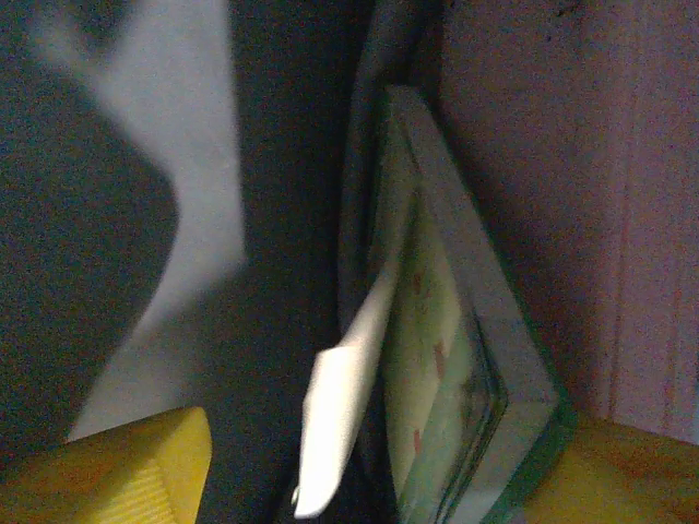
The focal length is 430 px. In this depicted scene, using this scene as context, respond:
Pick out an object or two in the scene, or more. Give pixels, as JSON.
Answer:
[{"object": "book", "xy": [431, 317]}]

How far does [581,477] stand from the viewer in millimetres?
65

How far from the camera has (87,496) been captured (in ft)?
0.190

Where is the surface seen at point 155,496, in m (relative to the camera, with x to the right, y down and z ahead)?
(-0.033, 0.039, 0.070)

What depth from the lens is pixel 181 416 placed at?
0.274ft

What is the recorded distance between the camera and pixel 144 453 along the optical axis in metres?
0.069

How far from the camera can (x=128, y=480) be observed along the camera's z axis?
6.3 centimetres

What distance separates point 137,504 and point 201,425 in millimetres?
25

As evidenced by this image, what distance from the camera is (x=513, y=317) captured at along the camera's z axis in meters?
0.071

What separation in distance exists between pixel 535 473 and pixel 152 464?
0.209 ft

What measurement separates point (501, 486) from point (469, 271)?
37mm

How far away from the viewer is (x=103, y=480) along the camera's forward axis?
0.062 metres

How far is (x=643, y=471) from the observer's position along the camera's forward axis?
0.063 metres

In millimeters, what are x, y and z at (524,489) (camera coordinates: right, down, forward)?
(30, 40, 74)

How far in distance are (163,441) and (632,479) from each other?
0.244 feet
